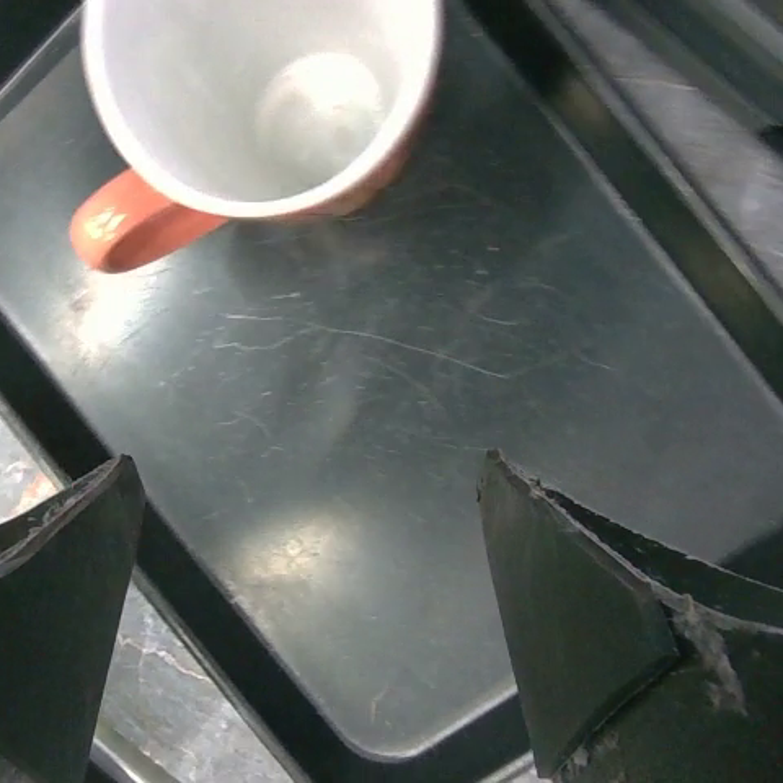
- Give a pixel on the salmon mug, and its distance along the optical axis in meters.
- column 265, row 98, 0.261 m
